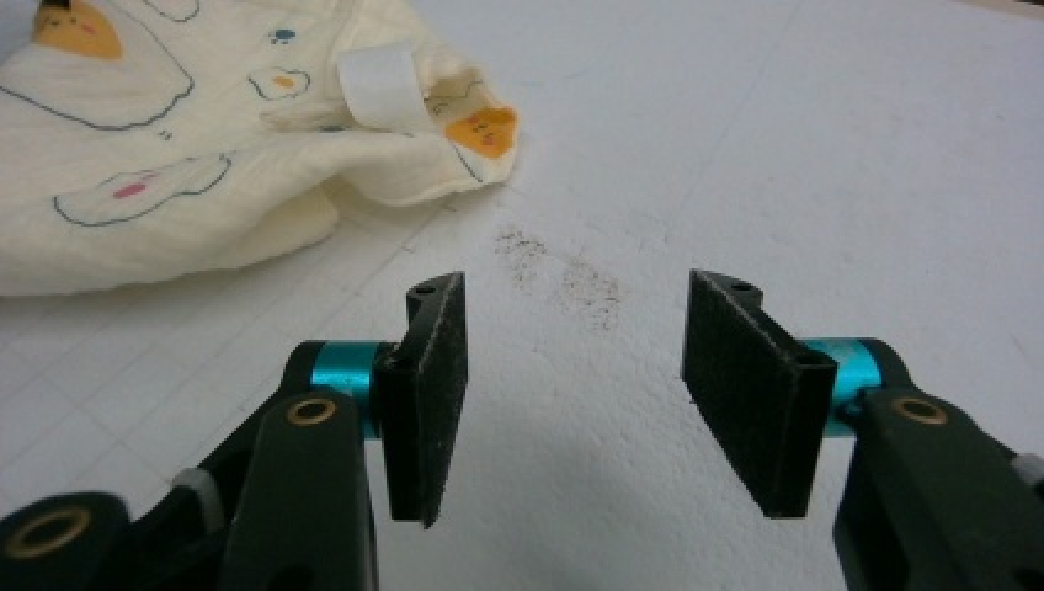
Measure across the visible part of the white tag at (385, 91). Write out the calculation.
Physical span ~ 2.8 cm
Endpoints: (349, 103), (417, 82)
Span in pixels = sqrt((417 - 349)**2 + (103 - 82)**2) = 71 px
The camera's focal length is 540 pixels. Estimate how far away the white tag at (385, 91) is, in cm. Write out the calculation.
Distance from the camera = focal length * physical span / span in pixels = 540 * 2.8 / 71 = 21.3 cm
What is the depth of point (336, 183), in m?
0.21
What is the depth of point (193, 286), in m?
0.18
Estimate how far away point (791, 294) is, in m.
0.17
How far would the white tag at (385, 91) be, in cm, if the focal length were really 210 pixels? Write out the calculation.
Distance from the camera = focal length * physical span / span in pixels = 210 * 2.8 / 71 = 8.3 cm
